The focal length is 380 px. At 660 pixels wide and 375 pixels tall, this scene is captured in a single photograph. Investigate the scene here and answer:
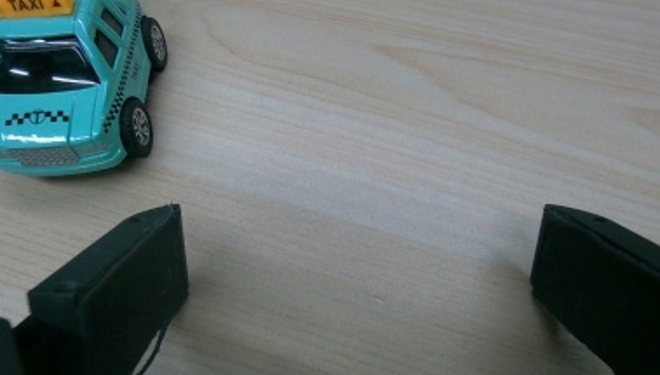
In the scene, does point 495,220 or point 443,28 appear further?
point 443,28

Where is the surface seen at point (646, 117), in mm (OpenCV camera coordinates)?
(105, -23, 126)

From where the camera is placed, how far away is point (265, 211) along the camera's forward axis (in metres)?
0.109

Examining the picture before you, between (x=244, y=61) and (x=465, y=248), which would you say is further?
(x=244, y=61)

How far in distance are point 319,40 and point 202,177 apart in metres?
0.068

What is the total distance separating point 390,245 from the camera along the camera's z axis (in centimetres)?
10.4

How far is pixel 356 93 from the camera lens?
0.130m

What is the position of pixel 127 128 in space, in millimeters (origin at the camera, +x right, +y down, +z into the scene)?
(-56, -17, 105)

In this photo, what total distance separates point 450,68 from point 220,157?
86mm

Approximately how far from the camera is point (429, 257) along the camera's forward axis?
0.102 metres

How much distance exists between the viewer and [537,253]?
0.085m

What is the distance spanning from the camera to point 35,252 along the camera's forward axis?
102mm

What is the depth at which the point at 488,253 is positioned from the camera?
4.06 inches

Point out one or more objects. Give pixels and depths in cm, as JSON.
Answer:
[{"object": "small turquoise toy taxi", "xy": [56, 81], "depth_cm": 9.9}]

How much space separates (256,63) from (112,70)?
0.160ft

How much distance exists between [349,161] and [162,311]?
2.65 inches

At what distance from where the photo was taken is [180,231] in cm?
7.7

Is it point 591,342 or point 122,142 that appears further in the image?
point 122,142
